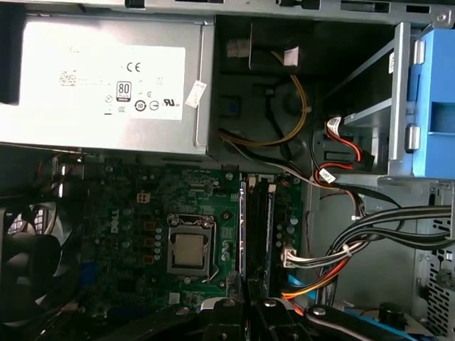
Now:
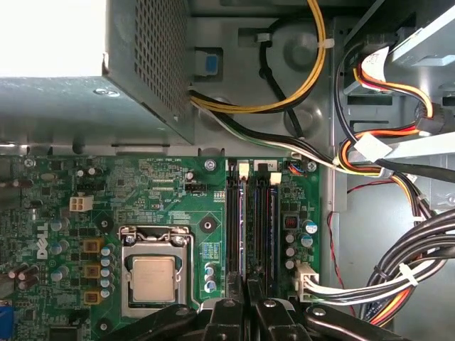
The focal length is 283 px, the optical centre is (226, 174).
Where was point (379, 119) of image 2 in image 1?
[343, 151]
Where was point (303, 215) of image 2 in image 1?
[289, 212]
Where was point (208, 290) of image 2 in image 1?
[224, 259]
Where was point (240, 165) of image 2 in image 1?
[250, 178]
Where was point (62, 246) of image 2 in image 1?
[129, 225]
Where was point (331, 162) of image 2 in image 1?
[309, 179]
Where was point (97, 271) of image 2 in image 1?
[152, 242]
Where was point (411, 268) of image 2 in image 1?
[349, 246]
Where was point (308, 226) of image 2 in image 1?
[291, 220]
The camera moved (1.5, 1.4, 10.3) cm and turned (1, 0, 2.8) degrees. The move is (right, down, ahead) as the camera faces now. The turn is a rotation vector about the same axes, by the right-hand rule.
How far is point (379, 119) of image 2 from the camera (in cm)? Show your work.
Same point in image 1: (343, 151)
Lens distortion: small
Corrected for the turn = (343, 151) rotated by (-1, 0, -2.8) degrees = (342, 150)
Disparity in x = 342 - 379 = -37 px
Pixels from centre = 342 - 226 = 116 px
Depth = (focal length * move right - pixels from centre * move ahead) / disparity = (283 * 1.5 - 116 * 10.3) / (-37) = (424.5 - 1194.8) / (-37) = -770.3 / (-37) = 20.8 cm
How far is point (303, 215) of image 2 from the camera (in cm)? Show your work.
Same point in image 1: (289, 212)
Lens distortion: small
Corrected for the turn = (289, 212) rotated by (-1, 0, -2.8) degrees = (291, 214)
Disparity in x = 291 - 303 = -12 px
Pixels from centre = 291 - 226 = 65 px
Depth = (focal length * move right - pixels from centre * move ahead) / disparity = (283 * 1.5 - 65 * 10.3) / (-12) = (424.5 - 669.5) / (-12) = -245 / (-12) = 20.4 cm
